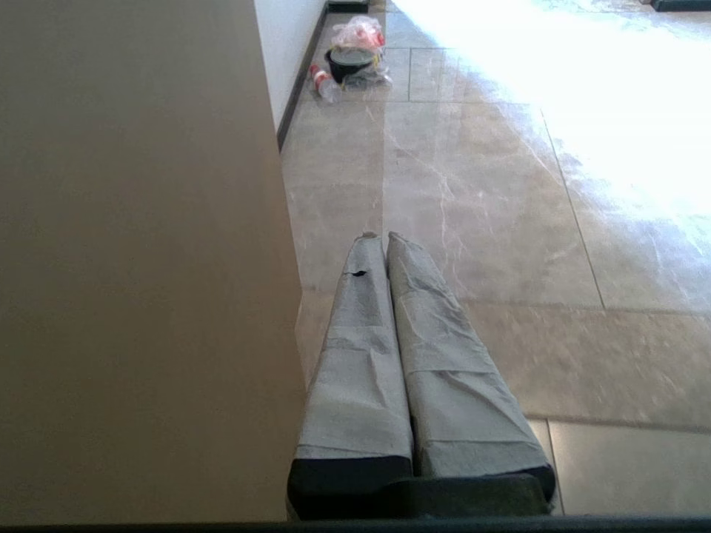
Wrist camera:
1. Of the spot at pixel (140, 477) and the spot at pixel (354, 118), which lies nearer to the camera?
the spot at pixel (140, 477)
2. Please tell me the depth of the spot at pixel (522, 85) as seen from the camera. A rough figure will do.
5 feet
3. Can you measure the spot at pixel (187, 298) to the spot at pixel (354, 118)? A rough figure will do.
4 feet
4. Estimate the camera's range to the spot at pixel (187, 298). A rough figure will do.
1 foot
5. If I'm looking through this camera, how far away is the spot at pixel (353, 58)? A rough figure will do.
5 feet
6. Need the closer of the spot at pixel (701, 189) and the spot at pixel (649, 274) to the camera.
the spot at pixel (649, 274)
